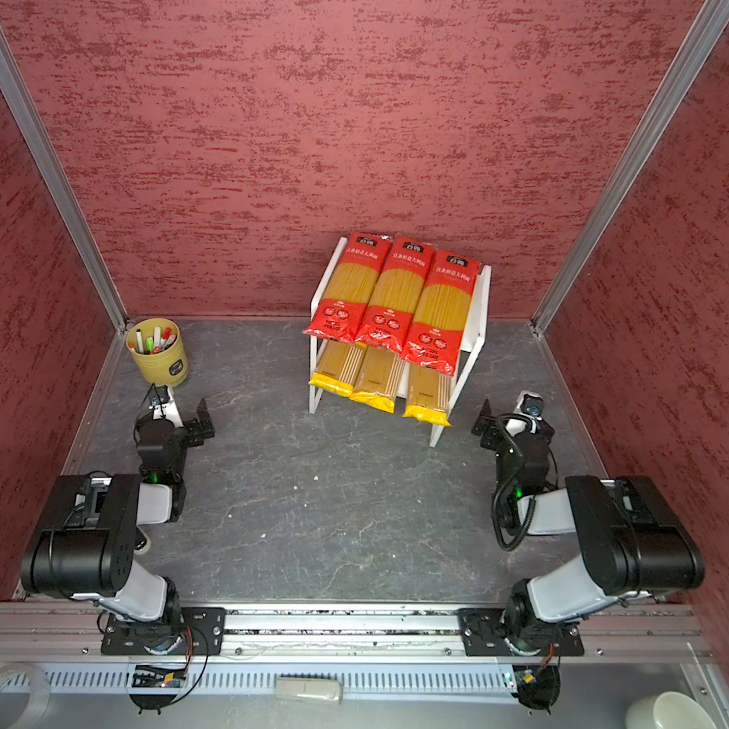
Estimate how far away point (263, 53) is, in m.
0.759
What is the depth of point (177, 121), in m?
0.858
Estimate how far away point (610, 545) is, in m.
0.461
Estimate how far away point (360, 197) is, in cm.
96.9
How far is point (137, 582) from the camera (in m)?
0.579
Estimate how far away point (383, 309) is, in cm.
74.9
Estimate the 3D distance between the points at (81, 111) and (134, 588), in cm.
85.1
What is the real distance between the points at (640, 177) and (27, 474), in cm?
137.9
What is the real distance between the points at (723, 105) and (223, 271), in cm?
101.6
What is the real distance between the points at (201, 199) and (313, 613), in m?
0.873
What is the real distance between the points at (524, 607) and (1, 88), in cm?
124.0
